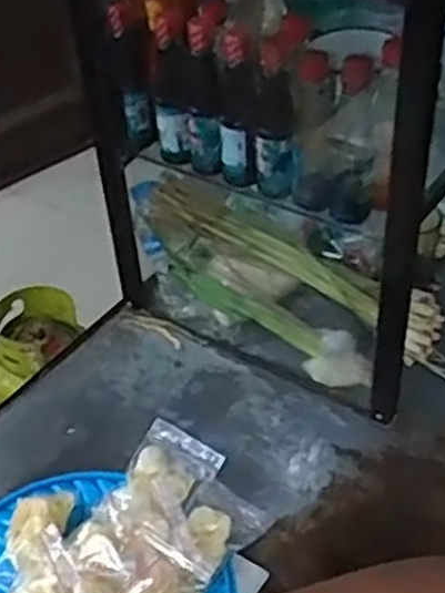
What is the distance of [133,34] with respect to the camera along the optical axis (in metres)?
0.816

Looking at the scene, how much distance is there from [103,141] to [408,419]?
1.520ft

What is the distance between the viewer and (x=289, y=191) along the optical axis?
0.816m

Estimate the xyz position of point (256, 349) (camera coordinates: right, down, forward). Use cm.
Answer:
(4.2, 6.6, 102.7)

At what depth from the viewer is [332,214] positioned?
2.732ft

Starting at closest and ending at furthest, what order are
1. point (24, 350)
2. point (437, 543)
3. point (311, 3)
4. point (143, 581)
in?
point (143, 581)
point (437, 543)
point (311, 3)
point (24, 350)

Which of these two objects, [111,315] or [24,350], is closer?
[111,315]

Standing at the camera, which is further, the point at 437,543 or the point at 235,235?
the point at 235,235

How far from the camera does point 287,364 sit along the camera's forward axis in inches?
40.35

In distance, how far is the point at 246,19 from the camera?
102.1 centimetres

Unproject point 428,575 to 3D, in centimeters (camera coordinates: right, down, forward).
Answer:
(9.2, 12.5, 37.0)

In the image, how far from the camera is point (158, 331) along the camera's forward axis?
1055 millimetres

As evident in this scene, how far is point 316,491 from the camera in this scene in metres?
0.881

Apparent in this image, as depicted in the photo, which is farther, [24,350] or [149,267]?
[24,350]

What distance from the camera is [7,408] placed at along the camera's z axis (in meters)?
0.973

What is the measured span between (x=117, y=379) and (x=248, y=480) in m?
0.219

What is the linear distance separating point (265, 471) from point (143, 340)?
9.77 inches

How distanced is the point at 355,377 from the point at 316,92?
35.3 centimetres

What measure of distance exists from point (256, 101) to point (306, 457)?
0.381m

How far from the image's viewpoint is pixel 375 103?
0.777 metres

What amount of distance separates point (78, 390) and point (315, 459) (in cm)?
29.9

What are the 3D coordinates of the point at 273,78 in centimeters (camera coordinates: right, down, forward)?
(4.6, -19.8, 76.1)

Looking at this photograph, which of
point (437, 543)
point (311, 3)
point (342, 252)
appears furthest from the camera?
point (342, 252)
